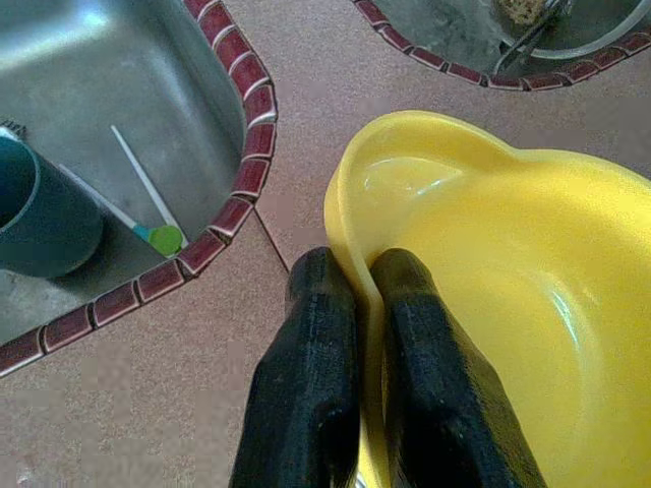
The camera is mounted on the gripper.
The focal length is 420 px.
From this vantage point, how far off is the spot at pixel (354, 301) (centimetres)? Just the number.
8.3

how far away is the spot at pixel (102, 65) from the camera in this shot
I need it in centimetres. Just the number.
37.5

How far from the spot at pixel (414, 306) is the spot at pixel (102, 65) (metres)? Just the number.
0.417

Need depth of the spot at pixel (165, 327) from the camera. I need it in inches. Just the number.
6.4

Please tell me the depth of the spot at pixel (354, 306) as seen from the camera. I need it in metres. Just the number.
0.077

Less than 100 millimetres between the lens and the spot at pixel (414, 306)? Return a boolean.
true

